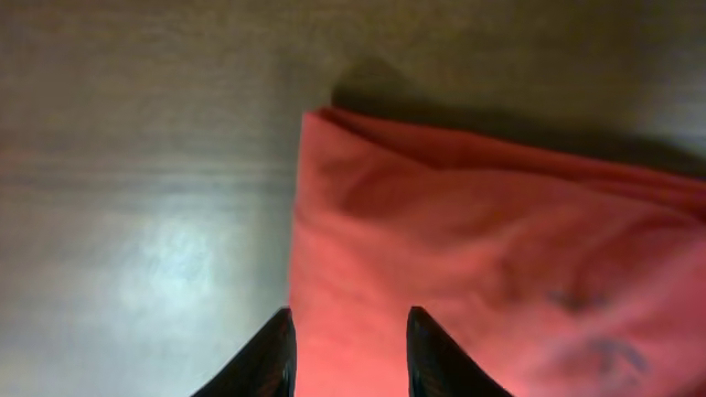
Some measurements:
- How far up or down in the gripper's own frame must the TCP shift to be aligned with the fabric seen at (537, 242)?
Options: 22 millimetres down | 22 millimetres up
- 22 millimetres down
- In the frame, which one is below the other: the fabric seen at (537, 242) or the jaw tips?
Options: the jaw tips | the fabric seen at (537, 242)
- the jaw tips
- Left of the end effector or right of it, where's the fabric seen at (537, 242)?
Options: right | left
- right
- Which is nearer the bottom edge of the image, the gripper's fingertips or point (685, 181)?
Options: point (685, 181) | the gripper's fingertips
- the gripper's fingertips
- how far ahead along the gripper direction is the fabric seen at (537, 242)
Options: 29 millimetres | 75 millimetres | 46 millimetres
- 75 millimetres
